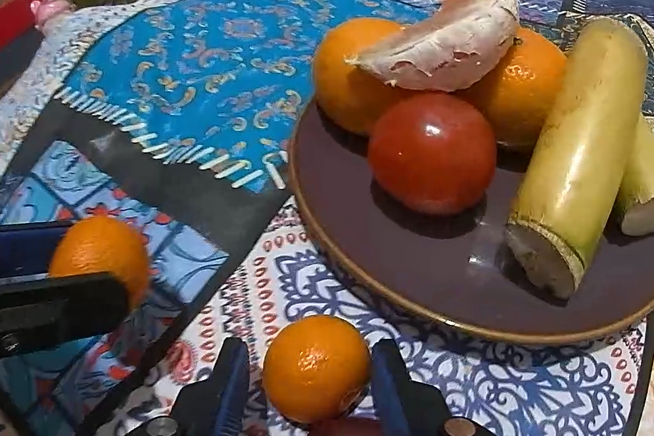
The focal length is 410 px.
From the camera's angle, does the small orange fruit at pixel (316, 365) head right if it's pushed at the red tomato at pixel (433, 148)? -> yes
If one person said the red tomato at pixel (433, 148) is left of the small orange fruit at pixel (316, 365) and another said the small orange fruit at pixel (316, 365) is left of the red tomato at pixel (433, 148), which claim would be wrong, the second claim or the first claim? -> the first claim
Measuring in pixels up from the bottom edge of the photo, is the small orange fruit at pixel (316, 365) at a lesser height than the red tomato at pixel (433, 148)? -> yes
